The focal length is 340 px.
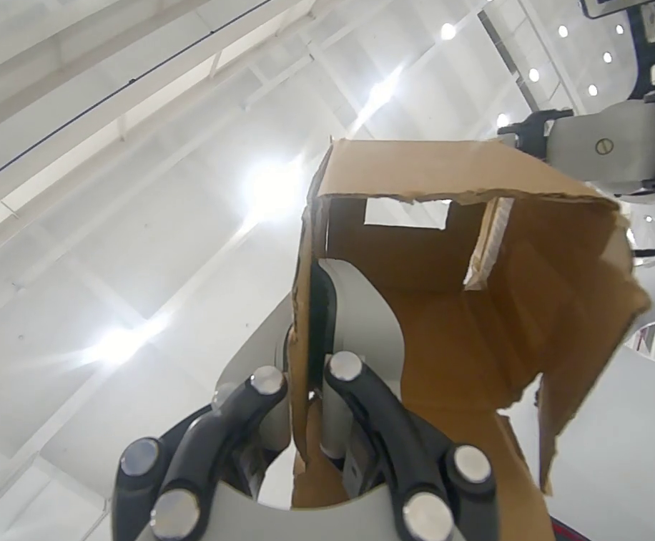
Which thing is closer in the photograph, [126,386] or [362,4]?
[126,386]

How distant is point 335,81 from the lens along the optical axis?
4.626 m

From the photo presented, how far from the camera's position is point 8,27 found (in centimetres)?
279.1

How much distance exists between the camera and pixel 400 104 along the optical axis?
4.933 metres

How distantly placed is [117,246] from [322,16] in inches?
158.32

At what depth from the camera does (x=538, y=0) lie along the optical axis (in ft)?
18.731

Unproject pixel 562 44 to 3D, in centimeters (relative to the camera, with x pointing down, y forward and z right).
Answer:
(-368.0, 579.8, 384.0)

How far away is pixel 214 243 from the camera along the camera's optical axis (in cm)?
404.2

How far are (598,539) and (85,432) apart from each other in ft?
16.155

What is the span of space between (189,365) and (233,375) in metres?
4.382

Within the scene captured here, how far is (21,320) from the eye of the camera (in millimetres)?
3392

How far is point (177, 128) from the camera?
3.928 m

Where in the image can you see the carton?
(472, 323)

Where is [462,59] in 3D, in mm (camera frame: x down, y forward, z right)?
(-3134, 5301, 2031)

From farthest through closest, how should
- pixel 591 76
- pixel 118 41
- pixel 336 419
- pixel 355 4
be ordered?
pixel 591 76 > pixel 355 4 > pixel 118 41 > pixel 336 419

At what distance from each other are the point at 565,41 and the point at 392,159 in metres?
7.803

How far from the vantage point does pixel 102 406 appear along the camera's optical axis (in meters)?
3.764
